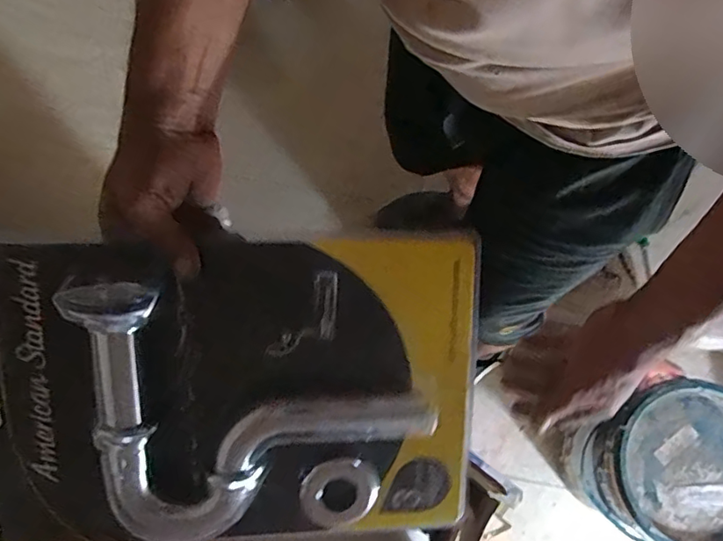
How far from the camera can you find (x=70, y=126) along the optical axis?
93.8cm

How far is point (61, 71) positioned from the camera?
35.29 inches

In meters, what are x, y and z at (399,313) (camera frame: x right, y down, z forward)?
(0.031, 0.037, 0.450)

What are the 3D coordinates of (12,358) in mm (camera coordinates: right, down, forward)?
(-276, 71, 435)

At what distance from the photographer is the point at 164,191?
40.0 centimetres

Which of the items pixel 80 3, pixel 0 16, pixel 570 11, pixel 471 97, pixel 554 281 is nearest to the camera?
pixel 570 11

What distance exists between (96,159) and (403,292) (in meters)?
0.790

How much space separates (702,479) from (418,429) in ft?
2.544

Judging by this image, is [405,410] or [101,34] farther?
[101,34]

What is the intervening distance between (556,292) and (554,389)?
0.193m

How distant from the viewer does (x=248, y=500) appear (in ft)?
1.443

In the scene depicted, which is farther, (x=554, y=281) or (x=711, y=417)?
(x=711, y=417)

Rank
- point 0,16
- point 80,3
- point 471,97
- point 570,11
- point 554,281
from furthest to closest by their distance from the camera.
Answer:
point 80,3 > point 0,16 > point 554,281 > point 471,97 > point 570,11

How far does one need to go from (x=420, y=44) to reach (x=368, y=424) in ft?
0.946

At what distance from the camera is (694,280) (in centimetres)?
41.2

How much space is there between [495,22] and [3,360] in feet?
1.402

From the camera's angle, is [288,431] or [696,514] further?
[696,514]

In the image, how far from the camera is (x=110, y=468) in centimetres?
41.8

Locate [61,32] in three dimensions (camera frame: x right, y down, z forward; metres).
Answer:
(-0.464, -0.367, 0.876)

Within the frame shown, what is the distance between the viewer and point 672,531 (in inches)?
35.50

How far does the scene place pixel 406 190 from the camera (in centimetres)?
134.1

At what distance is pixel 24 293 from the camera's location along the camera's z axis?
1.370ft

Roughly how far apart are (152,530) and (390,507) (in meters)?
0.198
